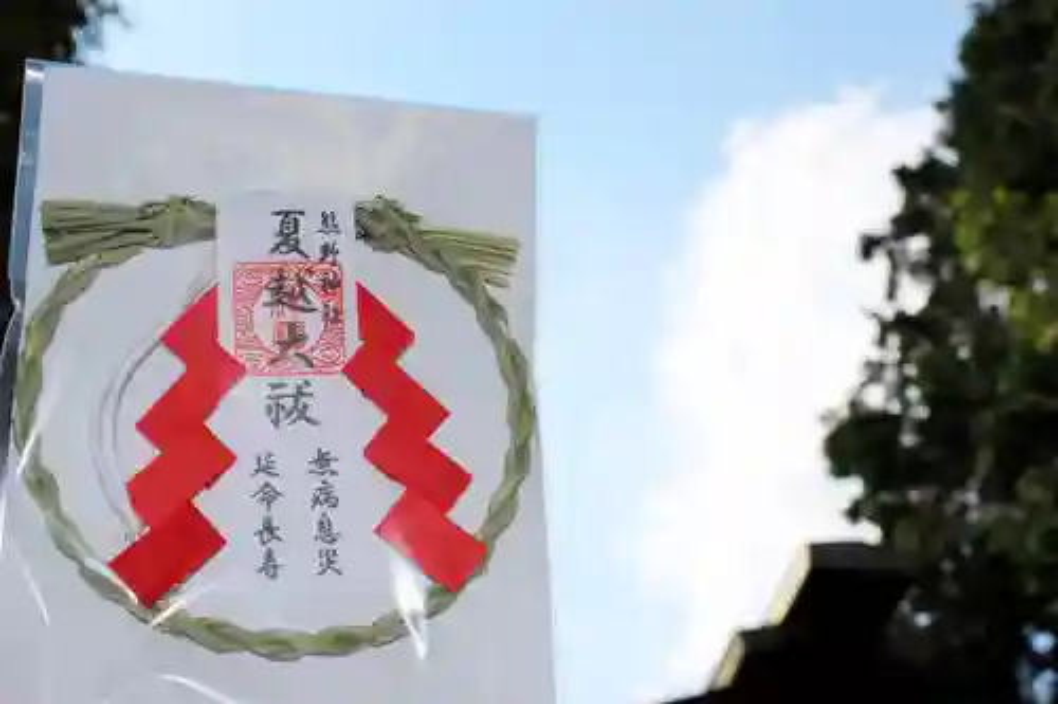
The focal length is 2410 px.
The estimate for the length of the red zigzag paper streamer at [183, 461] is 0.105 m.
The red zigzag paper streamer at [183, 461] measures 0.031 m across.
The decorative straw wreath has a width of 0.171 m.
